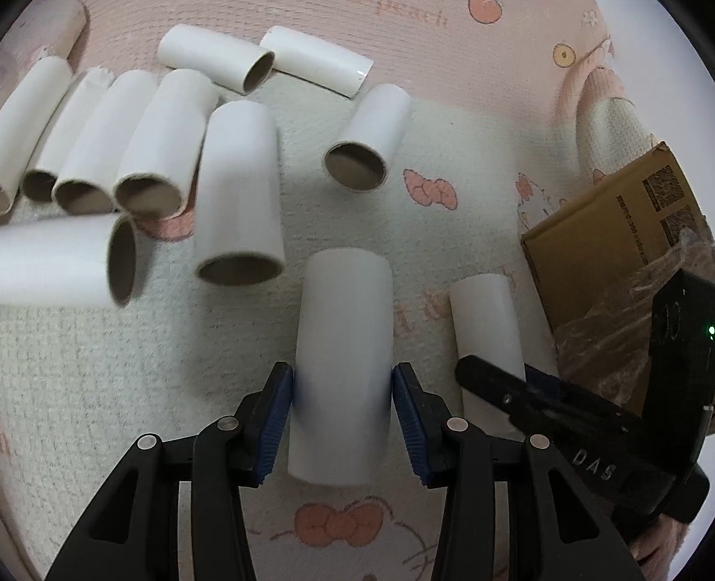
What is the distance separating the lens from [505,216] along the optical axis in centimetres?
26.1

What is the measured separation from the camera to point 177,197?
117 mm

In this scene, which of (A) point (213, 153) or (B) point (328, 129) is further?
(B) point (328, 129)

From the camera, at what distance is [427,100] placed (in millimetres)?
272

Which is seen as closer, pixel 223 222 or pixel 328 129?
pixel 223 222

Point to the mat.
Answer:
(98, 383)

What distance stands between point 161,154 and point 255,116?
5.9cm

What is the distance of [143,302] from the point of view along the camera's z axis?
111 mm

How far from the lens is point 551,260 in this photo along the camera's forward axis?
22.9 centimetres

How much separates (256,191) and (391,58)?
0.264 m

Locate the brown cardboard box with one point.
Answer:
(608, 249)

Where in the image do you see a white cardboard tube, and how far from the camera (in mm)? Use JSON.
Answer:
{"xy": [344, 360], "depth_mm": 103}

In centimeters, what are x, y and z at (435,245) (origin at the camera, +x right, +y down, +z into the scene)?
(5.7, -3.3, 20.3)

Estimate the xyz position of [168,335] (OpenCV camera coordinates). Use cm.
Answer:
(-9.0, 2.1, 11.3)

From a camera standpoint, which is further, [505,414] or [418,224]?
[418,224]

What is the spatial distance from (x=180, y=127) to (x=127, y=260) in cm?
7.6

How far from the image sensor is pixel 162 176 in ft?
0.327

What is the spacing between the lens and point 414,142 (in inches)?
9.35

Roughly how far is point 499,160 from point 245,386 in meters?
0.362

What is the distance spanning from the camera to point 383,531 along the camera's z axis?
4.78 inches
